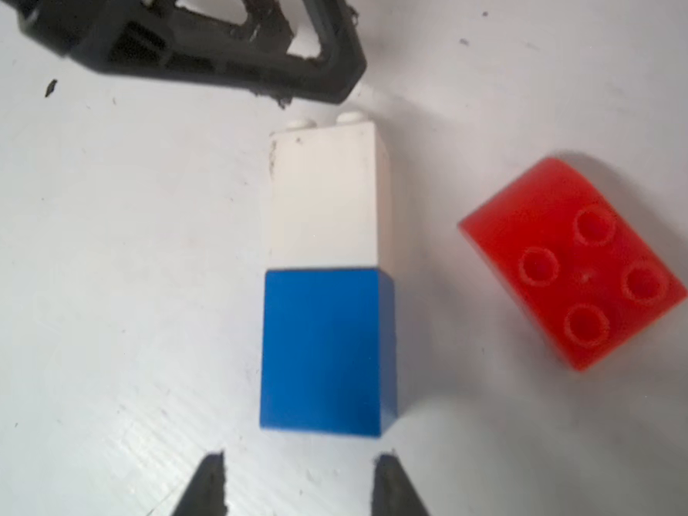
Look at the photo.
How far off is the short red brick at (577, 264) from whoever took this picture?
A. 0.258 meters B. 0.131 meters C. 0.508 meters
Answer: B
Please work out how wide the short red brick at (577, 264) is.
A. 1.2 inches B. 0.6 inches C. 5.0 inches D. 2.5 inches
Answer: A
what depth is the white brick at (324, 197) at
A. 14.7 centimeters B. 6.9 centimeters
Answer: A
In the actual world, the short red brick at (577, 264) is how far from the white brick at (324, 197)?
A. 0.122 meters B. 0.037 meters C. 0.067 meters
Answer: C
